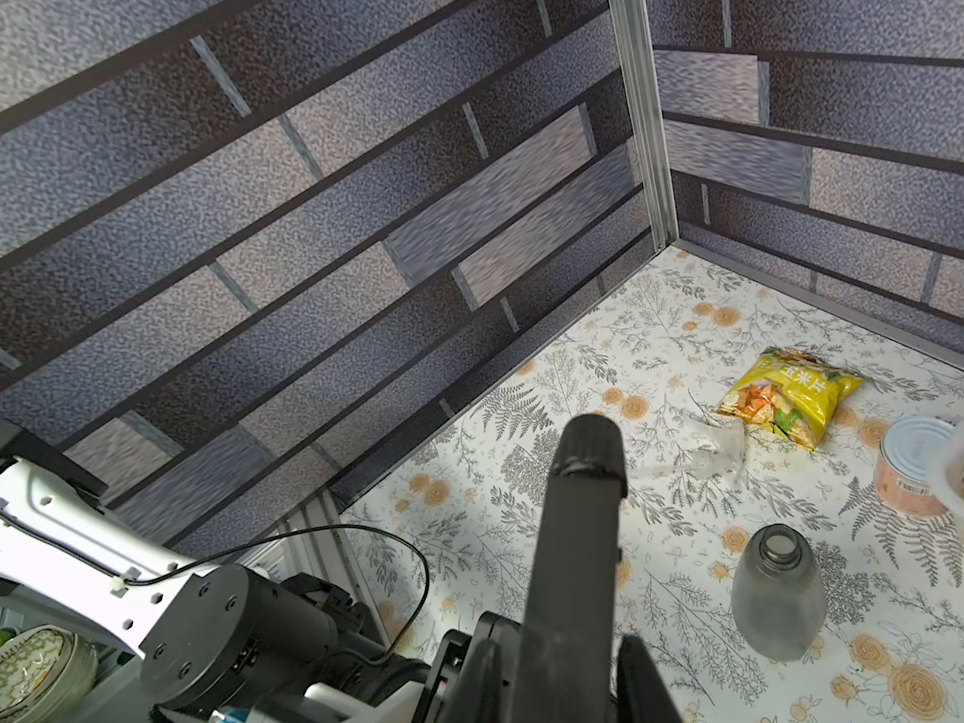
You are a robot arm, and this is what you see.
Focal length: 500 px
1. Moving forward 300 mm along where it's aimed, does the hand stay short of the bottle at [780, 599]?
No.
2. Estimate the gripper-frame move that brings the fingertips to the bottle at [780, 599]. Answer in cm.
The gripper should go 18 cm right, 24 cm down and 23 cm forward.
